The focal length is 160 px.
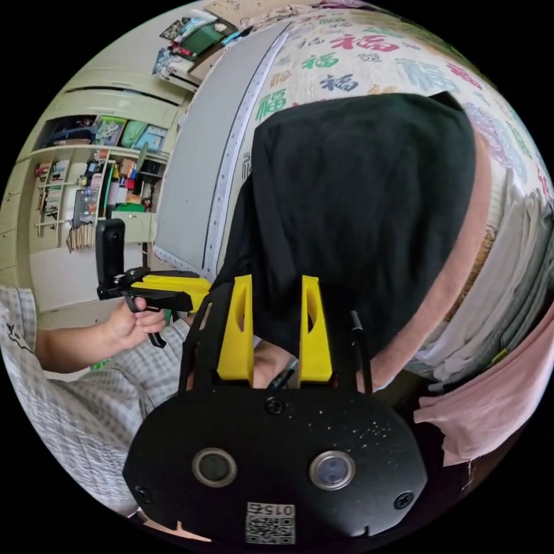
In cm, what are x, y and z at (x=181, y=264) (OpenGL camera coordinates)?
(-34.4, 5.9, -51.8)

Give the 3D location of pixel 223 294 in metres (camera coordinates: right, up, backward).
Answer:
(-0.034, -0.008, -0.097)

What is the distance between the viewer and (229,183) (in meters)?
0.334

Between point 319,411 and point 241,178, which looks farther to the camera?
point 241,178

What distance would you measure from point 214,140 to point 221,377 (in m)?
0.541

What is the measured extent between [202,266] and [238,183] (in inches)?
9.58

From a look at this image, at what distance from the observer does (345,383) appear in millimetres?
54

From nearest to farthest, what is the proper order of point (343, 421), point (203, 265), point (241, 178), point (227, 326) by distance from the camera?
point (343, 421) < point (227, 326) < point (241, 178) < point (203, 265)

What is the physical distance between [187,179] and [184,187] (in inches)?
1.30

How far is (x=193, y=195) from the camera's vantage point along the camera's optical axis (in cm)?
41.4

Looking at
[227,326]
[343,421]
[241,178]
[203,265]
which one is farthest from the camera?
[203,265]

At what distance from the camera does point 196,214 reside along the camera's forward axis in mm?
416

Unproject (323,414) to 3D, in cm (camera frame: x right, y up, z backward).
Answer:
(1.5, -4.3, -4.1)

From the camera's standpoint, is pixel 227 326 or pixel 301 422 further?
pixel 227 326

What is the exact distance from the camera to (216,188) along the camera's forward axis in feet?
1.169

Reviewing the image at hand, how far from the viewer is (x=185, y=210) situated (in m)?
0.449

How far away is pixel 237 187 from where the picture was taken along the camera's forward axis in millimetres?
326

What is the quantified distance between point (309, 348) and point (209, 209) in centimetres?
42.6

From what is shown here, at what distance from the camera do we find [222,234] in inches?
14.56

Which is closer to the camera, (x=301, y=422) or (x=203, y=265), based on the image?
(x=301, y=422)

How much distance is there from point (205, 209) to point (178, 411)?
0.452m

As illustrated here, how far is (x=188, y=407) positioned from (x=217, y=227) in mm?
396

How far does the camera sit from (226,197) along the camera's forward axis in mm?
345
